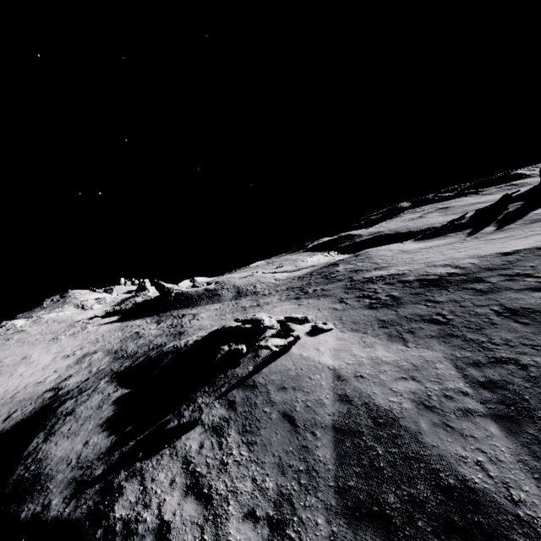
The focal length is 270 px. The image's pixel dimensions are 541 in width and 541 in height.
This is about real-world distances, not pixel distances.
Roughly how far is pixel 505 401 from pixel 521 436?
109 cm

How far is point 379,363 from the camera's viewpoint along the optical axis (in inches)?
394

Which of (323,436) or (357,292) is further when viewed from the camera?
(357,292)

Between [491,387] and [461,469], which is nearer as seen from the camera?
[461,469]

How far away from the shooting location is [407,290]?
16.4 m

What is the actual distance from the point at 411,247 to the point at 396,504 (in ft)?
102

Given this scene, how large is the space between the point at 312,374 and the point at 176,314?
31569mm

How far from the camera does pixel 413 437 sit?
684 cm

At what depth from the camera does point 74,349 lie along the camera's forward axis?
1225 inches

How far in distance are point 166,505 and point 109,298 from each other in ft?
196

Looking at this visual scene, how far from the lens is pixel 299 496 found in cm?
652

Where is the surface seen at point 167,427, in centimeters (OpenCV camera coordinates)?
(-358, 547, 943)

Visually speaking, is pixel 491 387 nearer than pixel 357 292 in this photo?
Yes

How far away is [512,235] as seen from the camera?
2294cm

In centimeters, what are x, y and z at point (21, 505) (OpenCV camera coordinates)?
(-733, 693, 796)

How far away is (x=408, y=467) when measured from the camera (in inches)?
246

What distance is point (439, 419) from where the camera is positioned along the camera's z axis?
711cm

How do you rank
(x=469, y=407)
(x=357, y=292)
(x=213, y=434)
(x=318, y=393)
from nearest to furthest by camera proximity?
(x=469, y=407), (x=213, y=434), (x=318, y=393), (x=357, y=292)

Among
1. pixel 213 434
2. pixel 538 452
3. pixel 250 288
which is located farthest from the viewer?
pixel 250 288

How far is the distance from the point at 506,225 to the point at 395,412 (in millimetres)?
31839

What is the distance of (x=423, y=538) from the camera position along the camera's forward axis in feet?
16.6

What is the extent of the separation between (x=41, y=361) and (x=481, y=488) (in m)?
36.9

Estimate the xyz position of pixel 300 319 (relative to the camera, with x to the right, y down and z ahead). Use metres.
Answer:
(1.78, 2.93, 16.03)
